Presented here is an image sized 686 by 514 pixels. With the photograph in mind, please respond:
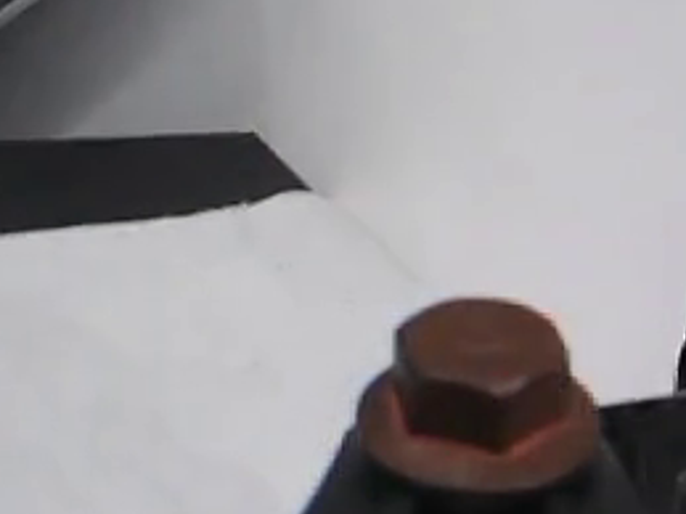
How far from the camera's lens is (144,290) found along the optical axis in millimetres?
704

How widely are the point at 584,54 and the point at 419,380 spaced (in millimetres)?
698

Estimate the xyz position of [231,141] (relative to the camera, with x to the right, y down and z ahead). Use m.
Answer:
(-0.077, -0.080, 0.915)

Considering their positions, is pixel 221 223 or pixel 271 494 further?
pixel 221 223

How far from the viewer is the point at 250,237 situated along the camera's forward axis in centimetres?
81.9

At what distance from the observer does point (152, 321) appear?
0.684 metres

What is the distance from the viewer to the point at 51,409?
23.15 inches

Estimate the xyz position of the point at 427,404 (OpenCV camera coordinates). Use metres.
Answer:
(0.006, 0.011, 0.099)

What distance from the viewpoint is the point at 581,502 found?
0.099m

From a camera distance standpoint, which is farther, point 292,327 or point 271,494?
point 292,327

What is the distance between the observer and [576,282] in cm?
80.2

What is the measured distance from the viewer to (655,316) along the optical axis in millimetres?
774

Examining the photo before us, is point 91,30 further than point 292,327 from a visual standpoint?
Yes

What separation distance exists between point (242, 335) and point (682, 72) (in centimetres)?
28.9

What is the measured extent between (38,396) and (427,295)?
1.098 feet

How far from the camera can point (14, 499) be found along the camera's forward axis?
1.752 ft

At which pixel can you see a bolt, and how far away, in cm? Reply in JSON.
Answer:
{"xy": [478, 374], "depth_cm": 9.8}

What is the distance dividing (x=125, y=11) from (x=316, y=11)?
0.166m
